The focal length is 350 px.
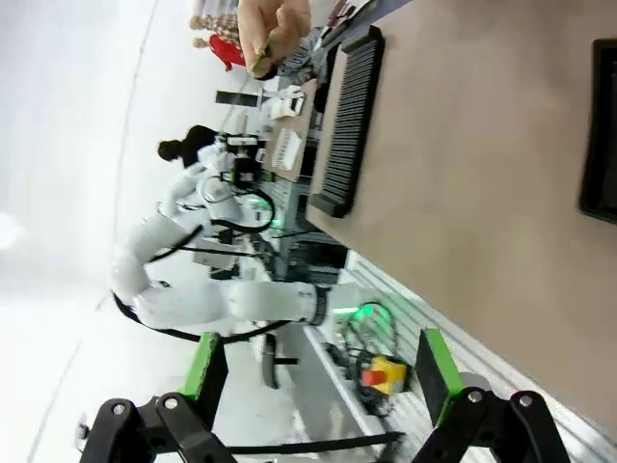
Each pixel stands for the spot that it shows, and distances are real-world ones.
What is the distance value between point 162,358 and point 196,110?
3508 millimetres

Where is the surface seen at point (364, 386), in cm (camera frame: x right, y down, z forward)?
(15.5, 41.7, 91.4)

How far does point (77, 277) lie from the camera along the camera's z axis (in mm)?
4791

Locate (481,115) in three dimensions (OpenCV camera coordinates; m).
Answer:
(0.248, -0.179, 0.437)

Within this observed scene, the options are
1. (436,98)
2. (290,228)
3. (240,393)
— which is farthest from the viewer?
(240,393)

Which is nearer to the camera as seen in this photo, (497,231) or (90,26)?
(497,231)

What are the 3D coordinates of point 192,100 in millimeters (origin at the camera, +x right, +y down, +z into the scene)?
(-1752, -2053, 4665)

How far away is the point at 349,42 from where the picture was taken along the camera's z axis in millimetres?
823

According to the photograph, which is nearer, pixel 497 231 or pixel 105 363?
pixel 497 231

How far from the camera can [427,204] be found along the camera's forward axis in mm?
552

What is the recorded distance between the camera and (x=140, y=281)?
0.85 meters

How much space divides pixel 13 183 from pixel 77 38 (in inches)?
93.79

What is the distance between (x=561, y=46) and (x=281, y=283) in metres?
0.86

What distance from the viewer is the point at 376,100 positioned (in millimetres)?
748

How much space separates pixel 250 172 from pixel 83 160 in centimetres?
477.8

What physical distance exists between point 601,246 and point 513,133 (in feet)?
0.63

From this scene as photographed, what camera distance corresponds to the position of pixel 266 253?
2.24 meters

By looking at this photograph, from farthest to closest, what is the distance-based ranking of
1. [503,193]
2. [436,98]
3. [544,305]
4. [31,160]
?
[31,160]
[436,98]
[503,193]
[544,305]

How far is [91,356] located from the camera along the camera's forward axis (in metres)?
3.36

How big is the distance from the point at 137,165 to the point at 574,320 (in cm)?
539.7

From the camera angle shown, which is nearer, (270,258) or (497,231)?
(497,231)

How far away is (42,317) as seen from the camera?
11.829 feet

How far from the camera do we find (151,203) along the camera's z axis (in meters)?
4.98
